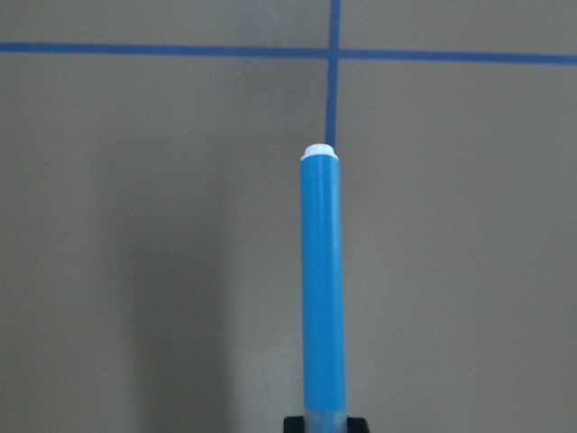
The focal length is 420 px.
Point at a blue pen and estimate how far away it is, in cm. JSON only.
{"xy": [323, 320], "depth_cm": 15.3}
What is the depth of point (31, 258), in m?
0.396
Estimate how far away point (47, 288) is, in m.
0.396
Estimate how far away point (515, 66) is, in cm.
40.8
